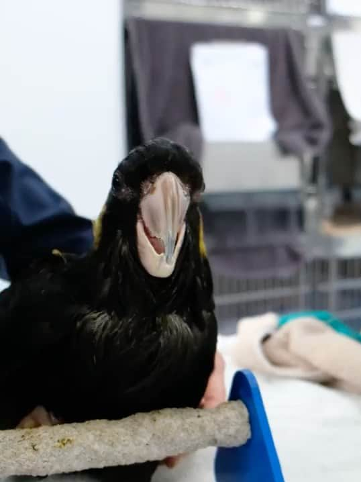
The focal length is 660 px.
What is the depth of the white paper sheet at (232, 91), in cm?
130.7
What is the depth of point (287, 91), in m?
1.27
